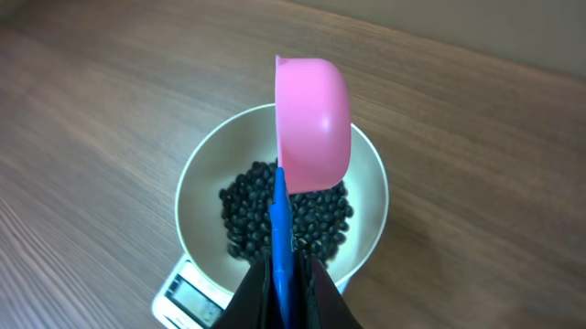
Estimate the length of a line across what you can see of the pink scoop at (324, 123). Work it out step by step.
Physical size ≈ 3.2 cm
Edge pixels: (277, 125), (350, 122)
Size in the image = √((350 - 277)² + (125 - 122)²) = 73 px
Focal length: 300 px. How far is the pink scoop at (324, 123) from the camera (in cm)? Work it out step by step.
Depth = focal length × physical size / size in the image = 300 × 3.2 / 73 = 13.2 cm
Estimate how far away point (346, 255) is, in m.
0.249
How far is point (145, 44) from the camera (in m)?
0.504
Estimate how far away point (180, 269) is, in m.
0.297
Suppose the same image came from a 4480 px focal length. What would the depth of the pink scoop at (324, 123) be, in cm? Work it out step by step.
Depth = focal length × physical size / size in the image = 4480 × 3.2 / 73 = 196.4 cm
